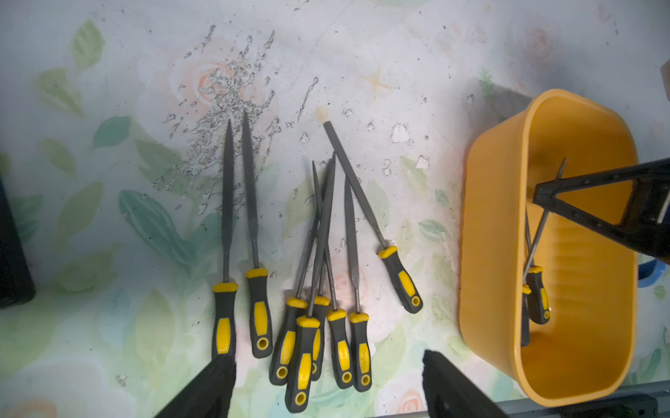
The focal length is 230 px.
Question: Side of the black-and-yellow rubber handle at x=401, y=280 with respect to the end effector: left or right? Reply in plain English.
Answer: The black-and-yellow rubber handle at x=401, y=280 lies to the gripper's right.

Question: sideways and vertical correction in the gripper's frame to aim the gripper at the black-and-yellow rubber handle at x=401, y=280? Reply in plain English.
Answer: To line the gripper up with the black-and-yellow rubber handle at x=401, y=280 in its own frame, it should move 63 millimeters to the right and 49 millimeters down.

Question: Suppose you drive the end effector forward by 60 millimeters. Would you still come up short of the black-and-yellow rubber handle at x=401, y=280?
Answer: yep

